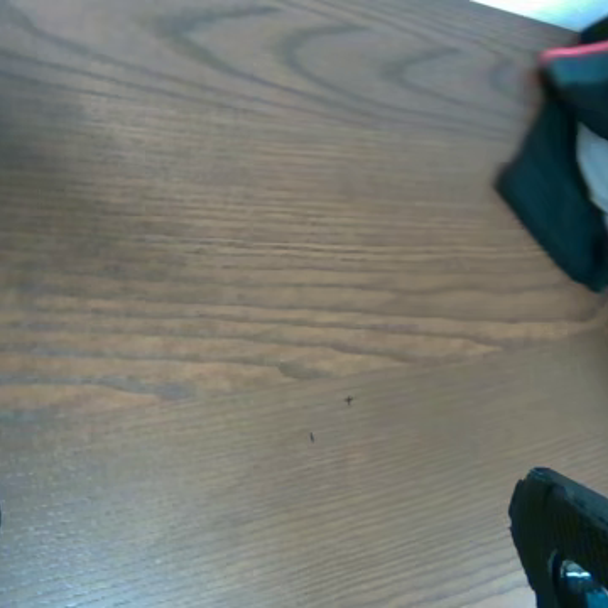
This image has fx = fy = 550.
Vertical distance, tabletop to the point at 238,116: 0 centimetres.
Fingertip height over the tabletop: 22 centimetres.
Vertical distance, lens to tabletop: 31 centimetres.
